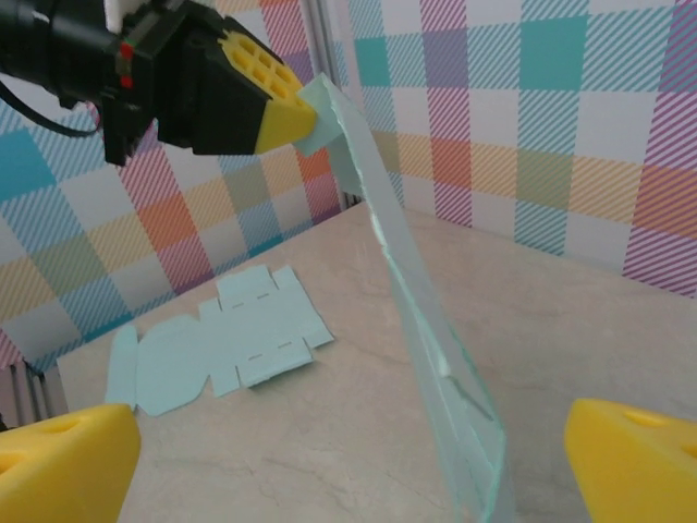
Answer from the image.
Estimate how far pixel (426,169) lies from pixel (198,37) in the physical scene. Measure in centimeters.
66.8cm
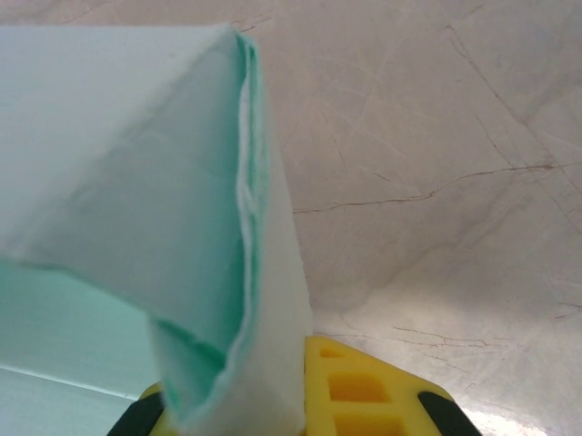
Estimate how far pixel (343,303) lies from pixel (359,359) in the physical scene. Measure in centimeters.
6.8cm
